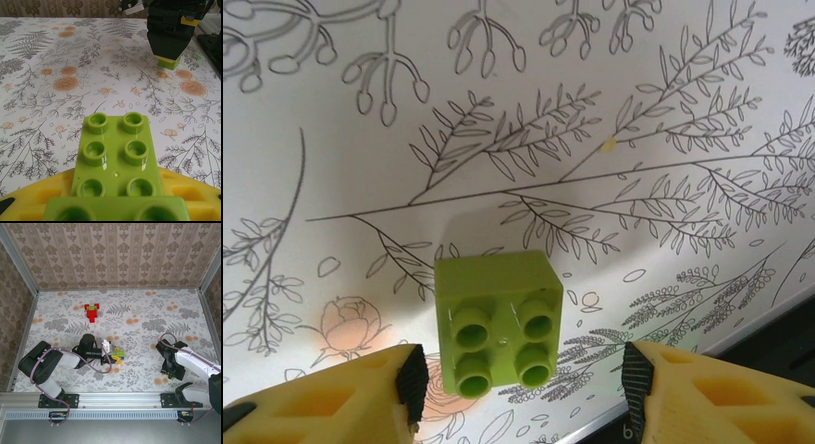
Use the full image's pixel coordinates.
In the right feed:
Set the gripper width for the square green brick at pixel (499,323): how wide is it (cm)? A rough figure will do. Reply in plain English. Side to side, the width of the square green brick at pixel (499,323) is about 3 cm.
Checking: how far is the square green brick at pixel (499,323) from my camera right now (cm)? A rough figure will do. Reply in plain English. The square green brick at pixel (499,323) sits 9 cm from the camera.
